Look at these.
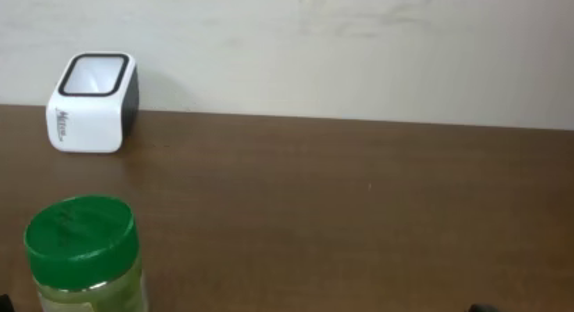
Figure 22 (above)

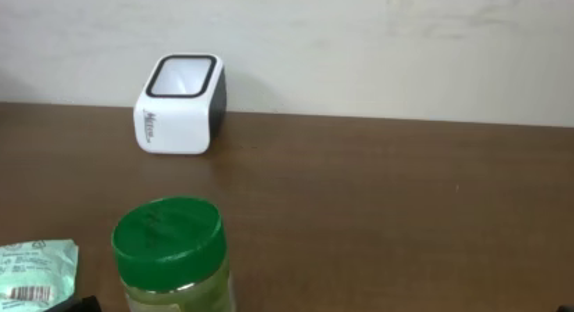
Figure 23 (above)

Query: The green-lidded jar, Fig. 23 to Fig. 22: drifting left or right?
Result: left
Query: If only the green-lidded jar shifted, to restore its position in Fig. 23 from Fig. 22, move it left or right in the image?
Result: right
